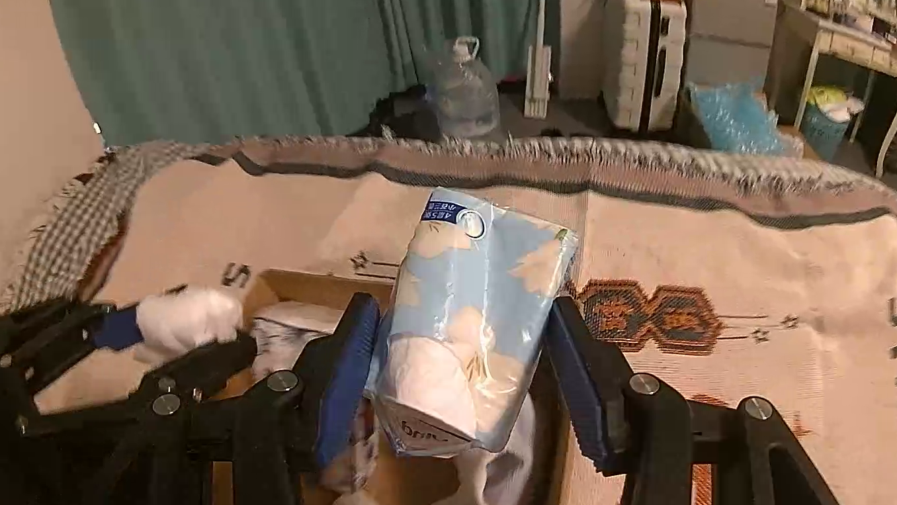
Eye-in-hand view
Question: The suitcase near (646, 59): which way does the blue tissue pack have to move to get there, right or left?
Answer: Right

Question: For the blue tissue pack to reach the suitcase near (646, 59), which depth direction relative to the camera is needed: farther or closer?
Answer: Farther

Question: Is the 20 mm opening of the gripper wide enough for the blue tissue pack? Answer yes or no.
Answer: No

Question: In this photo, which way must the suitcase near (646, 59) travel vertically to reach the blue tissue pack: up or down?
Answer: Down

